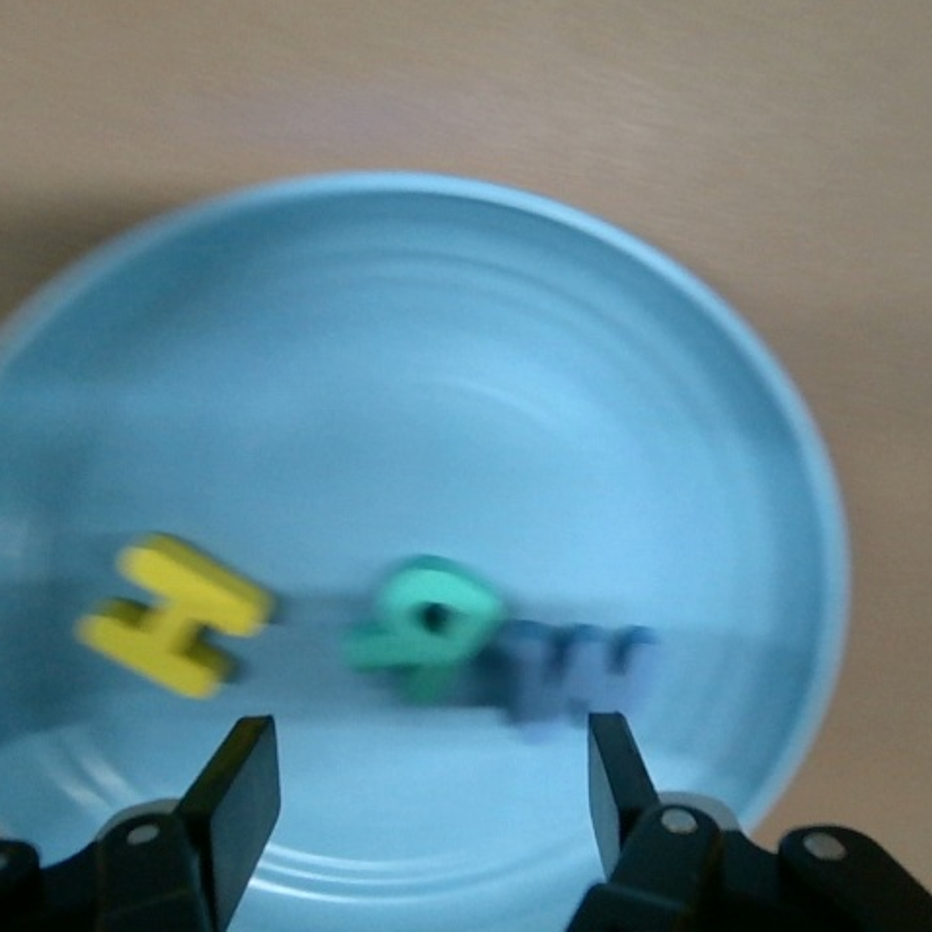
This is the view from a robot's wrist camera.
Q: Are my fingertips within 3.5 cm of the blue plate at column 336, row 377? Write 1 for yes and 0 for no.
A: 0
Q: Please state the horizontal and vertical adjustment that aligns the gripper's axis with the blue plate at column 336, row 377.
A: 2.0 cm to the left, 7.9 cm up
